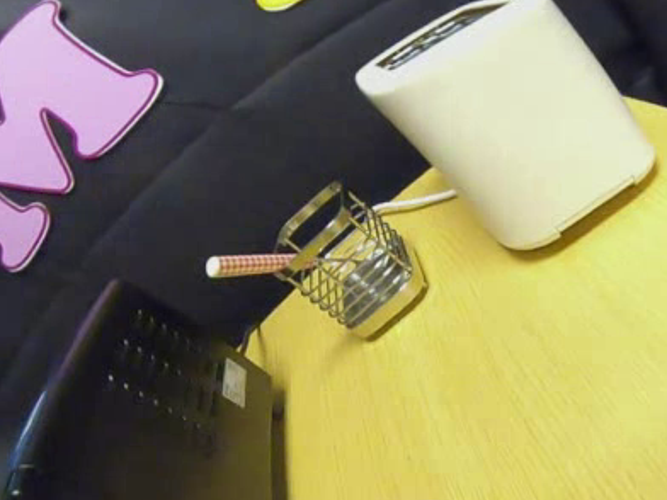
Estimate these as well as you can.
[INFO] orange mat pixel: can't see any orange mat
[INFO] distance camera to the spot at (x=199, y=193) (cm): 75
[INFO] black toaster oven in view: yep
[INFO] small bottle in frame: nope
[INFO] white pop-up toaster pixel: (x=513, y=114)
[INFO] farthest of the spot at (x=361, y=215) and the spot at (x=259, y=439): spot at (x=361, y=215)
